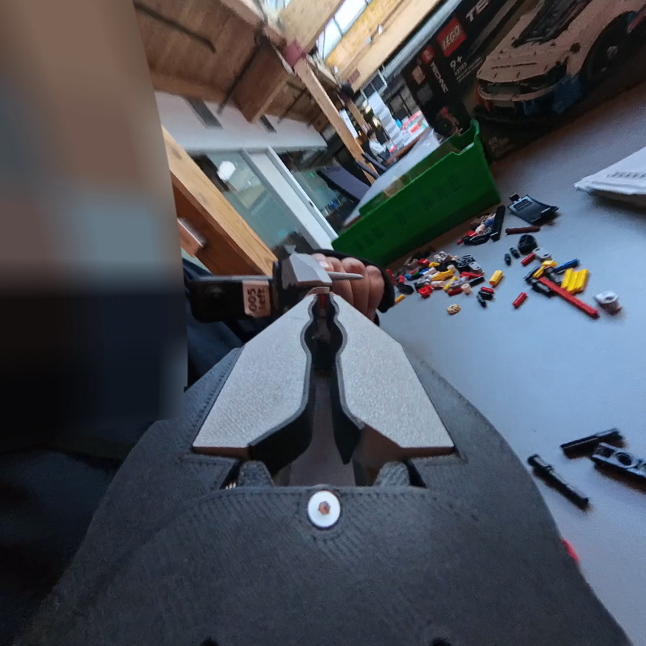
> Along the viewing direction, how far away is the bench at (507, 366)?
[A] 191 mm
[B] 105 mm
[A]
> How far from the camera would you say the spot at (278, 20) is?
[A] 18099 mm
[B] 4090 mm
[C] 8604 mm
[B]
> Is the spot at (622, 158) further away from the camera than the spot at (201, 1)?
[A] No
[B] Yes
[A]
